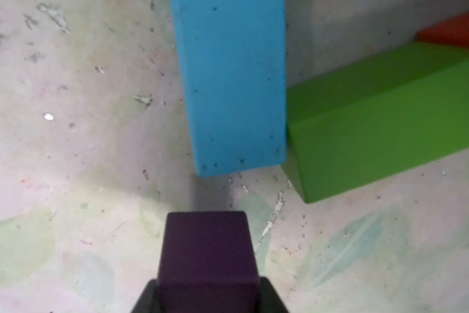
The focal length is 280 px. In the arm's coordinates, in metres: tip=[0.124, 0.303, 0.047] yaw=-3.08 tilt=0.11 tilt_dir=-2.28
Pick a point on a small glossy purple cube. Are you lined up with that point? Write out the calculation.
Small glossy purple cube: pixel (204, 255)
Going straight down, the gripper lands at: (201, 286)
Offset right in the picture ≈ 0.001 m
Offset up in the picture ≈ 0.014 m
Picture right, in the arm's axes = (cos(yaw), sin(yaw)) = (cos(-3.08), sin(-3.08)) = (-0.998, -0.062)
Picture up, in the arm's axes = (-sin(yaw), cos(yaw)) = (0.062, -0.998)
Move = offset right · picture right + offset up · picture up = 0.001 · (-0.998, -0.062) + 0.014 · (0.062, -0.998) = (0.000, -0.014) m
Goal = tip + move = (0.124, 0.303) + (0.000, -0.014) = (0.124, 0.289) m
Distance to move = √(0.000² + (-0.014)²) = 0.014 m
Lined up (within 0.02 m)? 0.014 < 0.02, so yes
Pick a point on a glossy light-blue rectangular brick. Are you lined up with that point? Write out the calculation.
Glossy light-blue rectangular brick: pixel (231, 54)
Going straight down, the gripper lands at: (201, 286)
Offset right in the picture ≈ 0.008 m
Offset up in the picture ≈ 0.071 m
Picture right, in the arm's axes = (cos(yaw), sin(yaw)) = (cos(-3.08), sin(-3.08)) = (-0.998, -0.062)
Picture up, in the arm's axes = (-sin(yaw), cos(yaw)) = (0.062, -0.998)
Move = offset right · picture right + offset up · picture up = 0.008 · (-0.998, -0.062) + 0.071 · (0.062, -0.998) = (-0.004, -0.071) m
Goal = tip + move = (0.124, 0.303) + (-0.004, -0.071) = (0.120, 0.232) m
Distance to move = √((-0.004)² + (-0.071)²) = 0.071 m
Lined up (within 0.02 m)? 0.071 ≥ 0.02, so no
